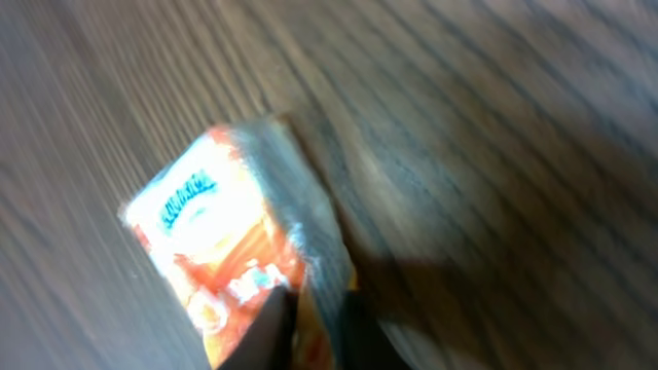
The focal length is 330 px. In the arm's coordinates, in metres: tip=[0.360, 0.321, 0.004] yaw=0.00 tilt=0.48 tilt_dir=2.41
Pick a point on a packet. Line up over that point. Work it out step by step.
Packet: pixel (229, 220)
Spot straight below the gripper: (325, 306)
Offset right in the picture ≈ -0.022 m
Offset up in the picture ≈ 0.026 m
Picture right, in the arm's axes = (cos(yaw), sin(yaw)) = (cos(0.00), sin(0.00)) = (1.000, 0.000)
Picture up, in the arm's axes = (-sin(yaw), cos(yaw)) = (0.000, 1.000)
Move = offset right · picture right + offset up · picture up = -0.022 · (1.000, 0.000) + 0.026 · (0.000, 1.000) = (-0.022, 0.026) m
Target = tip + move = (0.360, 0.321) + (-0.022, 0.026) = (0.338, 0.347) m
Length of the move = √((-0.022)² + 0.026²) = 0.034 m
Lined up already (within 0.02 m)? 0.034 ≥ 0.02, so no
